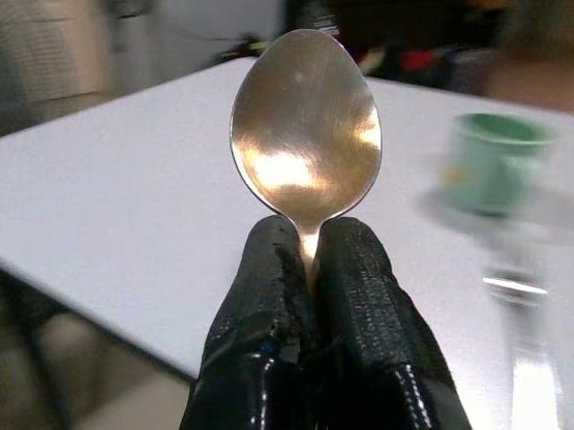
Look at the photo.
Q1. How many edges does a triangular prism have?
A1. Nine edges.

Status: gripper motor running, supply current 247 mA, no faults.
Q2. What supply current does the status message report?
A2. The reported supply current is 247 mA.

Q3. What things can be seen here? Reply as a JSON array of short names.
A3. ["spoon", "black gripper fingers", "mug", "table", "blurry shiny object"]

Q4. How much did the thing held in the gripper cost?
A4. Can't tell from the photo.

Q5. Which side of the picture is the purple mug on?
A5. The mug is on the right, but it is green rather than purple.

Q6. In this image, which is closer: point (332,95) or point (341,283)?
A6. point (341,283)

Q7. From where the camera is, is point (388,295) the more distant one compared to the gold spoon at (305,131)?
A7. no

